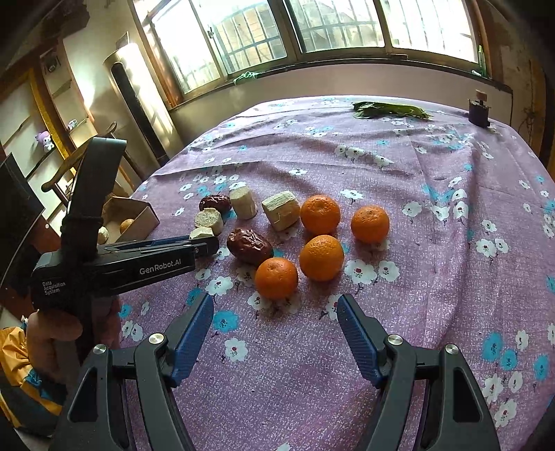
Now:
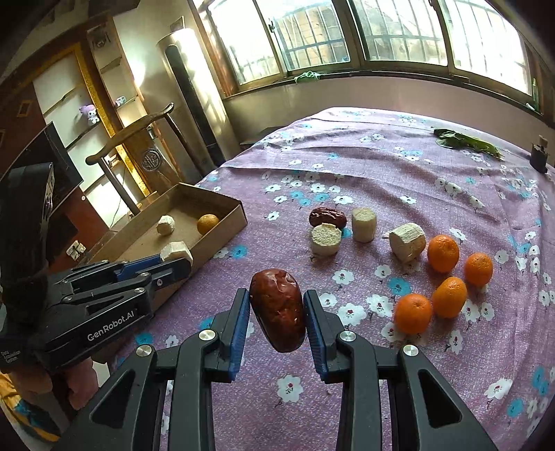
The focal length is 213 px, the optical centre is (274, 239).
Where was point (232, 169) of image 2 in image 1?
[158, 176]
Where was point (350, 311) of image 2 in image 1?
[219, 283]
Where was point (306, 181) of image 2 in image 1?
[212, 176]
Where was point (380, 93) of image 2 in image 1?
[317, 83]
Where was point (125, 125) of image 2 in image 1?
[77, 148]
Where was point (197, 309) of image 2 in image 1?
hidden
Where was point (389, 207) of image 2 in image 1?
[278, 183]
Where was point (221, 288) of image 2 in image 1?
hidden
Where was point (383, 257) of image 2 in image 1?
[259, 230]
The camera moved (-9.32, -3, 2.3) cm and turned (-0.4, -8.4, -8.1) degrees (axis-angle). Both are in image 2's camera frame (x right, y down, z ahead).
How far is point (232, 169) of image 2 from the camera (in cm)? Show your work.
Match in image 1: (158, 176)
Lens distortion: too large to triangulate
Estimated depth ≈ 45.0 cm
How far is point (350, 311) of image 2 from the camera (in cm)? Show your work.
Match in image 1: (219, 283)
Lens distortion: too large to triangulate
Estimated depth ≈ 17.0 cm
